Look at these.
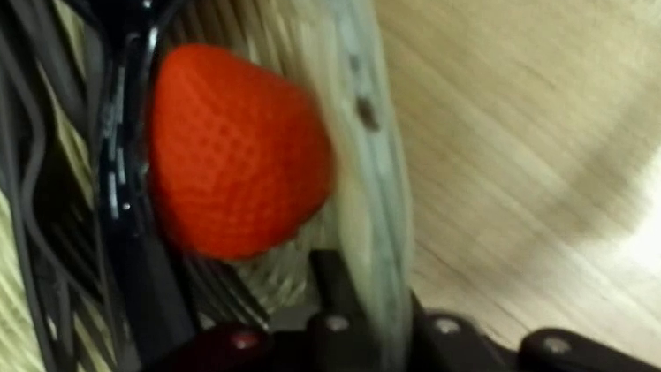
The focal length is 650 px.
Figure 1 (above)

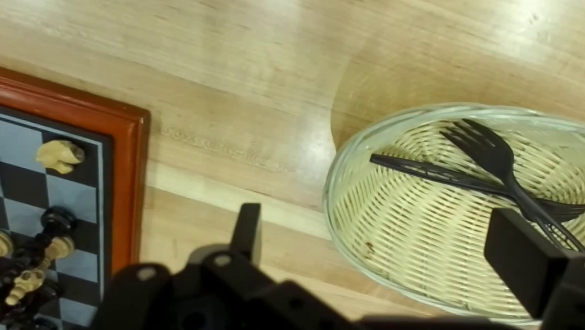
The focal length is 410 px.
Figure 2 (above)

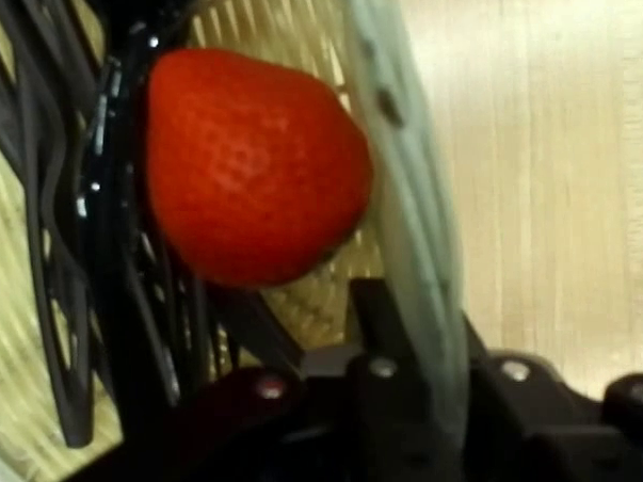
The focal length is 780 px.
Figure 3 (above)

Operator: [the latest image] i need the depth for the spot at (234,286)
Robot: Around 0.168m
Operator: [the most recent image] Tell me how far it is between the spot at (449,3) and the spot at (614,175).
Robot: Around 0.093m
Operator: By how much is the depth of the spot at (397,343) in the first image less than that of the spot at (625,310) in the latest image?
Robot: 0.177m
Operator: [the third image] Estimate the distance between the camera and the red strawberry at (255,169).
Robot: Around 0.150m
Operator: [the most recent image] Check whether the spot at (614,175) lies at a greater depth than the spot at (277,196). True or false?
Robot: True
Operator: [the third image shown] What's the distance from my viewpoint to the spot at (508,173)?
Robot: Around 0.315m
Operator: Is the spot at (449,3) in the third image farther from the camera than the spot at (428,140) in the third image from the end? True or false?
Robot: True
